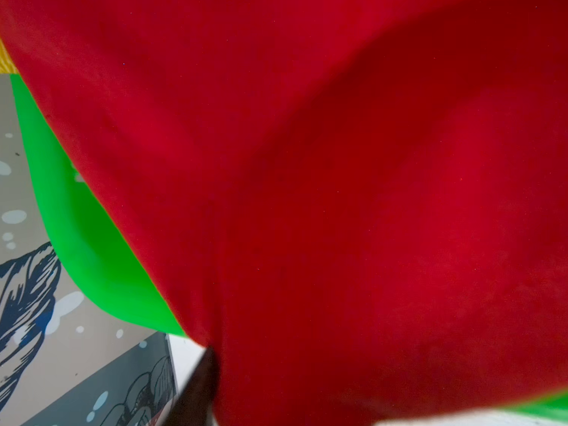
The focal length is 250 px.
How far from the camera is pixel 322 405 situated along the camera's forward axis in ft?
0.23

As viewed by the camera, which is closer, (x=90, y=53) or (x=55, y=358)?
(x=90, y=53)

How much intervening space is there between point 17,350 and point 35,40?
234 mm

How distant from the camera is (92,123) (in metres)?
0.09

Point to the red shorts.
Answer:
(331,184)

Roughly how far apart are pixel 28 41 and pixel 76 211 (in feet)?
0.26

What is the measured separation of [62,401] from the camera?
21.6cm

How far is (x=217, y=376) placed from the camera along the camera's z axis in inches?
3.21

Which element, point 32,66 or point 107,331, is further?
point 107,331

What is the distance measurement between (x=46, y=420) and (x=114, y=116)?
27.2 cm

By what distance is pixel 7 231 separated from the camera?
19.0 centimetres

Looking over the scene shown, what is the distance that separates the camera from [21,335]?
7.64 inches

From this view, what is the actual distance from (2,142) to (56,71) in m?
0.18

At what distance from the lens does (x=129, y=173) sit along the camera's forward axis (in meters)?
0.10

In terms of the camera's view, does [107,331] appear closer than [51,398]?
No

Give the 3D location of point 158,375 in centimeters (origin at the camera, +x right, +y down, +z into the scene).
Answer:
(-15.7, 18.9, 30.8)

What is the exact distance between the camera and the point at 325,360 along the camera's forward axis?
74 millimetres

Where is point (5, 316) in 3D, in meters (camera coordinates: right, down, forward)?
(-0.224, 0.078, 0.186)
